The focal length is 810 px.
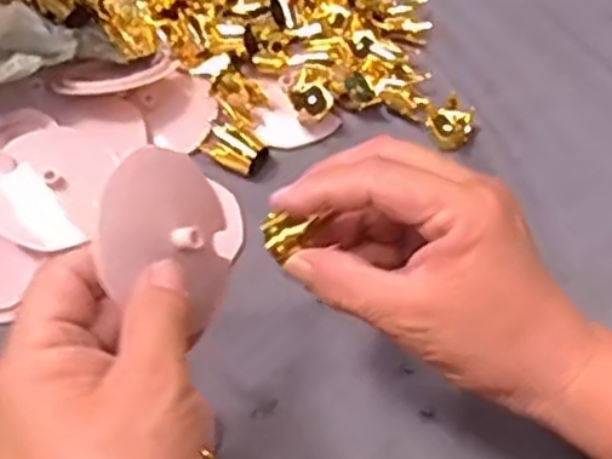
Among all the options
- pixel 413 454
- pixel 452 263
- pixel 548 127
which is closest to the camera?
pixel 452 263

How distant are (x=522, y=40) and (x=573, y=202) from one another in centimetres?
12.9

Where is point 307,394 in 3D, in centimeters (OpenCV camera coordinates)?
(0.1, 8.9, 43.8)

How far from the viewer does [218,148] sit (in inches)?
19.76

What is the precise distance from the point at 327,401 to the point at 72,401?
18.8 cm

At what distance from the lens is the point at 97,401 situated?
27.2 cm

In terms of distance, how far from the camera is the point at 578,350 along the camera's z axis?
0.31m

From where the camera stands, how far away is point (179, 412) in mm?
276

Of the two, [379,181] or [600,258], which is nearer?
[379,181]

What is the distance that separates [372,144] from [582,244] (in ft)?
0.58

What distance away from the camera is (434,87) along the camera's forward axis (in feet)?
1.71

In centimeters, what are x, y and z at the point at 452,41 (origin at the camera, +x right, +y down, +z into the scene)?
(9.8, -12.4, 54.1)

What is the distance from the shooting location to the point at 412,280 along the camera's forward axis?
1.015 ft

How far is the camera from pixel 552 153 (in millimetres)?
488

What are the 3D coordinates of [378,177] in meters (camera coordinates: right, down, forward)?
(0.029, -0.020, 0.313)

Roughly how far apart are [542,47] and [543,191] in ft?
0.36

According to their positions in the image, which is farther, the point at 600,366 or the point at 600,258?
the point at 600,258

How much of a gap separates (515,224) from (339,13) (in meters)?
0.28

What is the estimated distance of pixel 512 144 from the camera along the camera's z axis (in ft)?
1.64

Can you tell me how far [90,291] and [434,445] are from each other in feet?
0.67

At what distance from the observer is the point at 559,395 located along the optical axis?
1.013 ft

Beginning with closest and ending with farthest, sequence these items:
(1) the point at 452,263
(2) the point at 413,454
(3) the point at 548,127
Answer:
1. (1) the point at 452,263
2. (2) the point at 413,454
3. (3) the point at 548,127

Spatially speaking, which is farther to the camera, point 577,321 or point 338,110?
point 338,110
